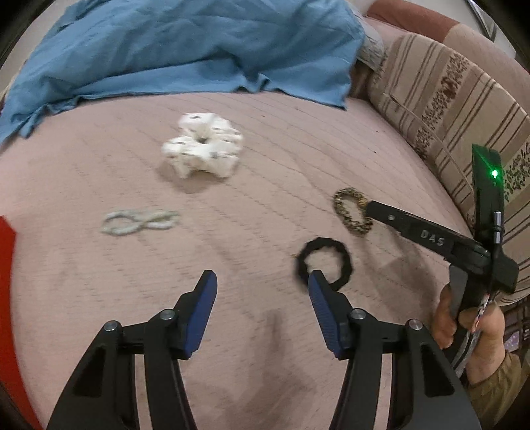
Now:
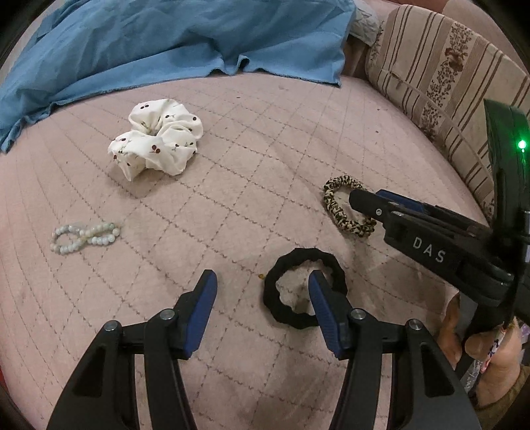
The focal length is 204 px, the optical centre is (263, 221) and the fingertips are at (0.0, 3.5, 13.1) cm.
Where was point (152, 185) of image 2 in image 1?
[202, 184]
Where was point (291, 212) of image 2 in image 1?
[311, 212]
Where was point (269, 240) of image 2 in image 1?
[297, 231]
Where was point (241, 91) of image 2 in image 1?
[265, 110]
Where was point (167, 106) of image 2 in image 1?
[213, 120]
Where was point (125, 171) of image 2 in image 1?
[181, 170]
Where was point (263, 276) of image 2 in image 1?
[294, 256]
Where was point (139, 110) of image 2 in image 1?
[189, 120]
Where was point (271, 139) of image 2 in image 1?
[293, 155]
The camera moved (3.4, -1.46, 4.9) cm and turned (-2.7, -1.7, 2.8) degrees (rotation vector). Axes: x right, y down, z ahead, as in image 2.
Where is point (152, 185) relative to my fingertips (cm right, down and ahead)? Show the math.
In image 1: (202, 184)
Lens distortion: too large to triangulate
Estimated depth ≈ 14.9 cm
Right of the camera ≈ -9.2 cm
Down from the camera ≈ -3.0 cm
From the fingertips = (right, down, depth) - fingertips = (-9.2, -3.0, 14.9) - (0.0, 3.5, 13.1) = (-9.2, -6.5, 1.8) cm
Is that point where the fingertips would close? no
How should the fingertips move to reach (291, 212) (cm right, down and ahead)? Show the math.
In image 1: (311, 212)
Lens distortion: small
Without the rotation = (311, 212) rotated by (2.7, 1.7, -2.8) degrees = (317, 200)
Shift in x = 317 - 291 = 26 px
Pixels from centre = 317 - 263 = 54 px
Depth = (focal length × move right - pixels from centre × move ahead) / shift = (204 × 3.4 - 54 × 4.9) / 26 = (693.6 - 264.6) / 26 = 429 / 26 = 16.5 cm
Right of the camera = (x - centre x) × depth / focal length = (291 - 263) × 16.5 / 204 = 2.3 cm
Down from the camera = (y - centre y) × depth / focal length = (212 - 221) × 16.5 / 204 = -0.7 cm
From the fingertips = (right, down, depth) - fingertips = (2.3, -0.7, 16.5) - (0.0, 3.5, 13.1) = (2.3, -4.2, 3.4) cm
Is that point where the fingertips would close? no
